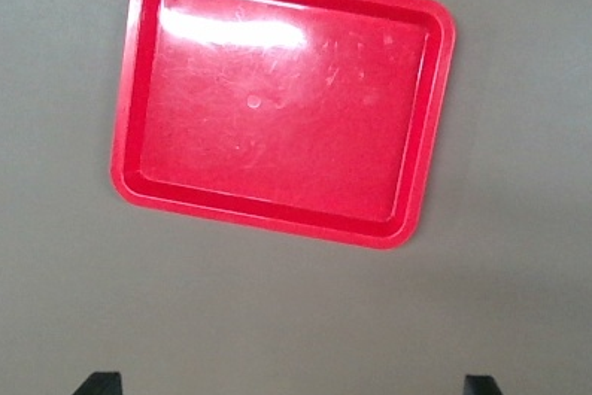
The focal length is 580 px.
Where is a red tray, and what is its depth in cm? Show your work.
Position in the image: (281, 103)
Edges: (123, 73), (435, 129)
Apparent span = √((435 − 123)² + (129 − 73)²) = 317 px
True span ≈ 33.1 cm
Depth = focal length × true span / apparent span = 580 × 33.1 / 317 = 60.6 cm
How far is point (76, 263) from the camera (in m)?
0.67
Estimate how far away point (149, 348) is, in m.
0.68
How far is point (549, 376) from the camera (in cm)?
68.0
